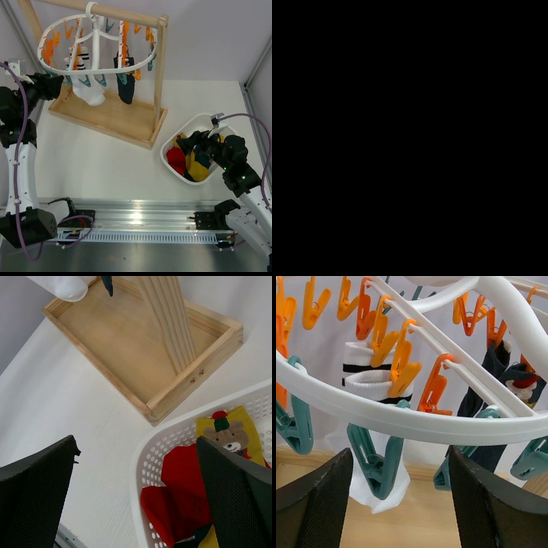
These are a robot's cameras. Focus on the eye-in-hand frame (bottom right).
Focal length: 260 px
Which one's nearer, the white sock at pixel x=378, y=388 or point x=472, y=385? Tell me briefly.
Answer:
Point x=472, y=385 is in front.
Which one's nearer, point x=377, y=312 or point x=411, y=504? Tell me briefly.
Answer:
Point x=377, y=312 is in front.
Which one's nearer, point x=452, y=355 or point x=489, y=387? Tell me briefly.
Answer:
Point x=489, y=387 is in front.
Which one's nearer, point x=290, y=427 or point x=380, y=337? Tell me briefly.
Answer:
Point x=290, y=427 is in front.
What distance separates point x=377, y=312 from the white sock at pixel x=378, y=388? Tell me briefly.
Answer:
Somewhere around 7.9 cm.
